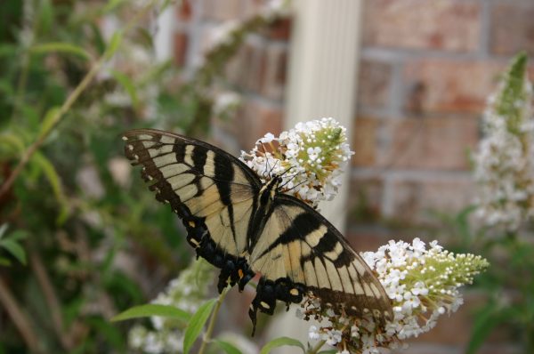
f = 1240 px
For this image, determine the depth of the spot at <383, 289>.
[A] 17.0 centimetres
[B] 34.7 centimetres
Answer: B
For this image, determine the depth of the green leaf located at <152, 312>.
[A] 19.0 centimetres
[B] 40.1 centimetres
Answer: B
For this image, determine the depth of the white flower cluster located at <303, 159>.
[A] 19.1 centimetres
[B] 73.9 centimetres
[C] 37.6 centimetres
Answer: C
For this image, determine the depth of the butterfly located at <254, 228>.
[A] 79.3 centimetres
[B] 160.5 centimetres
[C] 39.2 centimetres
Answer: C
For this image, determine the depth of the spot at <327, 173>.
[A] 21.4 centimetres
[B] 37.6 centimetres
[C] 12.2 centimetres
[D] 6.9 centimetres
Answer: B
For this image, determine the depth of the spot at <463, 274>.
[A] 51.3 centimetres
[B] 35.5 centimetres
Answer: B
